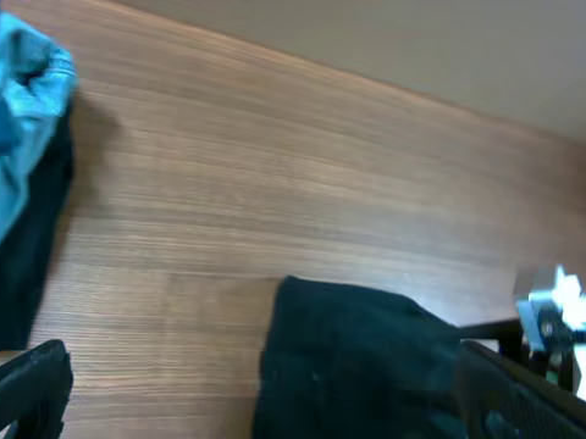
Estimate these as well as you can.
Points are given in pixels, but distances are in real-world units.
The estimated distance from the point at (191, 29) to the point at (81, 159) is 20 centimetres.
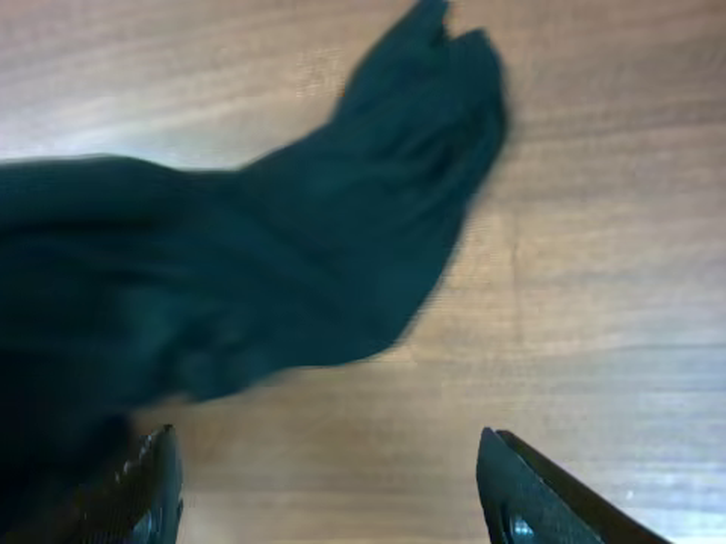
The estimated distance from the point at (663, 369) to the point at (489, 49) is 25 centimetres.
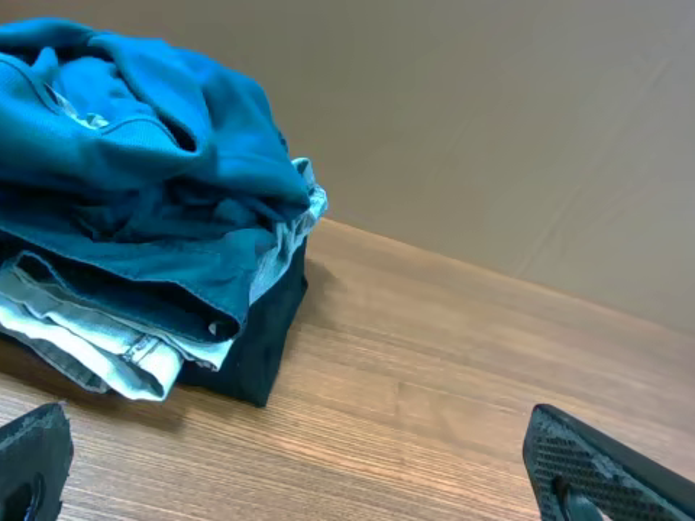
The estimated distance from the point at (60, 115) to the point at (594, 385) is 52 centimetres.
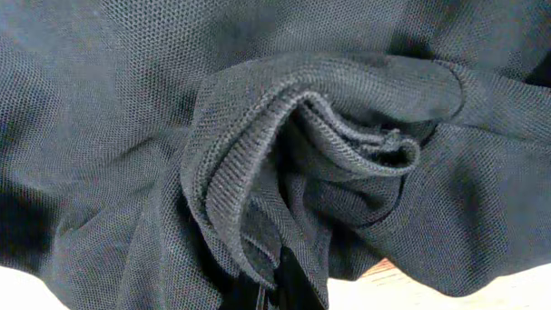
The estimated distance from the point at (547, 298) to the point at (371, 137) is 12 centimetres.
